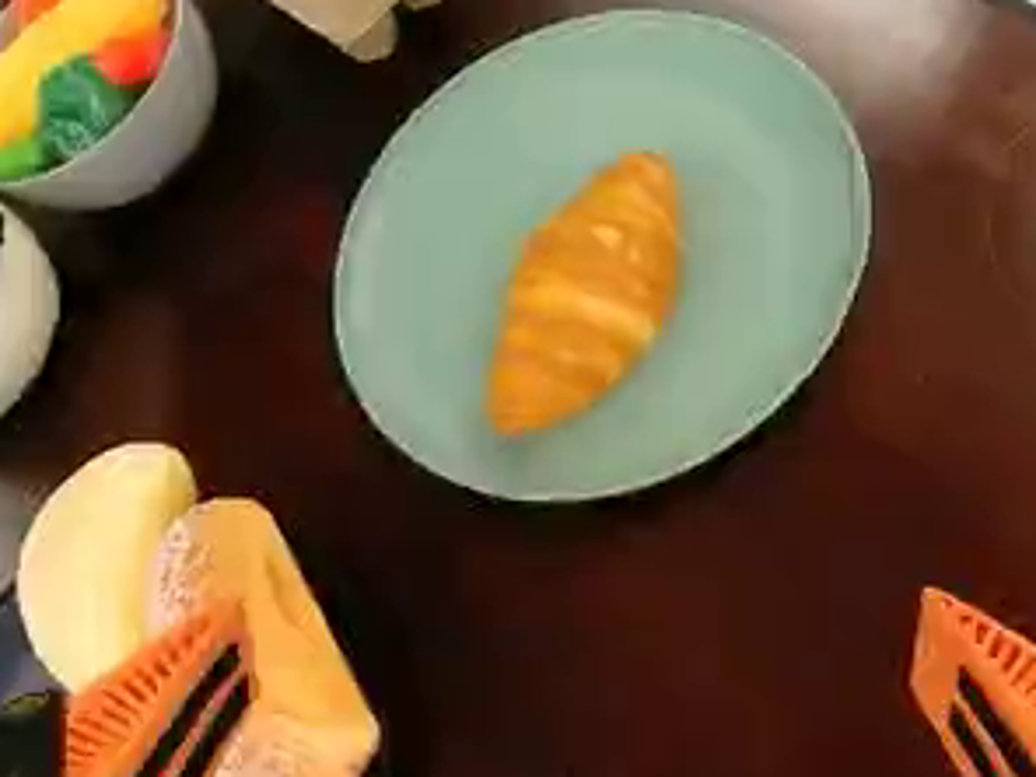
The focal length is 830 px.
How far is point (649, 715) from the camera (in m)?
0.321
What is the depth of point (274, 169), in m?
0.489
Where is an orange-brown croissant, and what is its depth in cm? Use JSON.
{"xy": [600, 264], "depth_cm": 34.5}
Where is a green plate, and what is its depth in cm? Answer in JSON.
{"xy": [694, 89], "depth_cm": 40.9}
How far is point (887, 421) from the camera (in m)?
0.333
